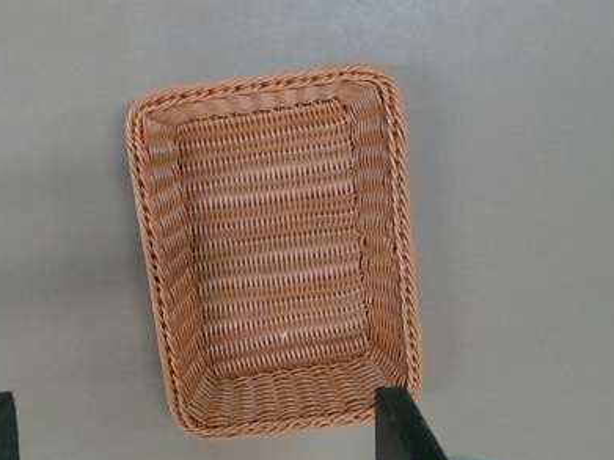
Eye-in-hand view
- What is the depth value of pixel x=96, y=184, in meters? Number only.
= 0.584
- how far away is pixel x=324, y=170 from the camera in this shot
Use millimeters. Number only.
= 597
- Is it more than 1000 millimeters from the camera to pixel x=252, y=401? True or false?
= False.
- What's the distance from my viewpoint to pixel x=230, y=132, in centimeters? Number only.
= 58.0
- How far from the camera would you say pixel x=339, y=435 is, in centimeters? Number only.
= 67.6
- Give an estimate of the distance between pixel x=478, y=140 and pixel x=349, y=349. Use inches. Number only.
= 9.8
